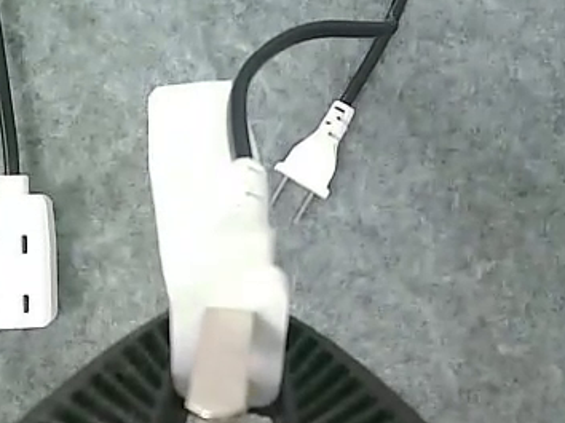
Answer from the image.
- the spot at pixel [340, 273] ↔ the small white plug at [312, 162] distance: 4.9 cm
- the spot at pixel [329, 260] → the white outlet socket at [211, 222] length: 18.0 cm
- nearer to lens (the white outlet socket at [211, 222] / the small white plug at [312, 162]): The white outlet socket
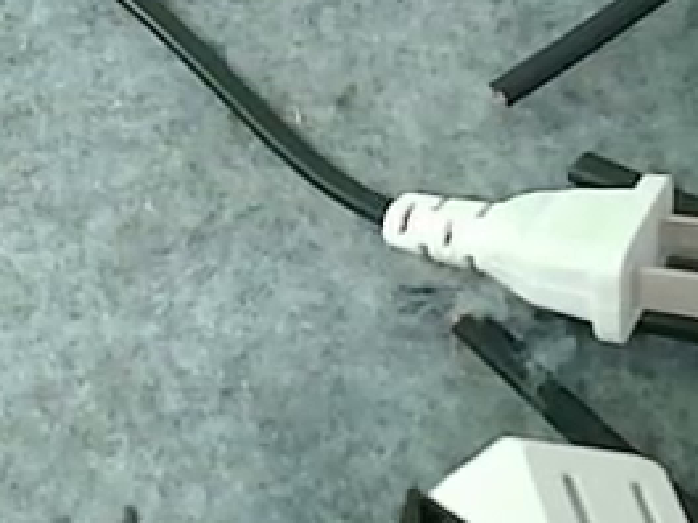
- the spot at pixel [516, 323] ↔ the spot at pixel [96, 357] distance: 6.5 cm
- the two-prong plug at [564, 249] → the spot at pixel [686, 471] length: 3.5 cm
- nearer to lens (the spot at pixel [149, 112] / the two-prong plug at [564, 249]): The two-prong plug at [564, 249]
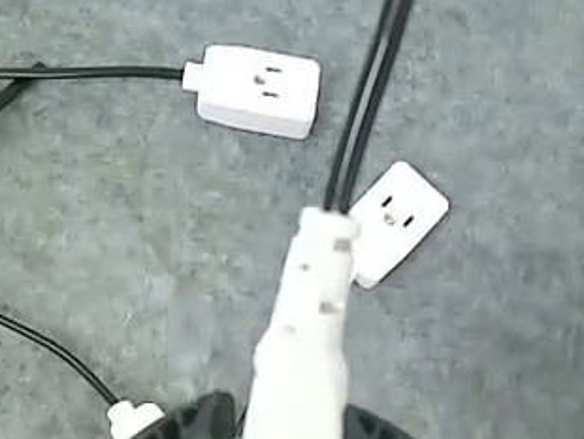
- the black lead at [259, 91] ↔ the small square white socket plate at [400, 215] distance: 8.0 cm
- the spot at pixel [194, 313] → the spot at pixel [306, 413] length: 23.5 cm
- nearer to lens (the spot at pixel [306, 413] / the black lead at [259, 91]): The spot at pixel [306, 413]
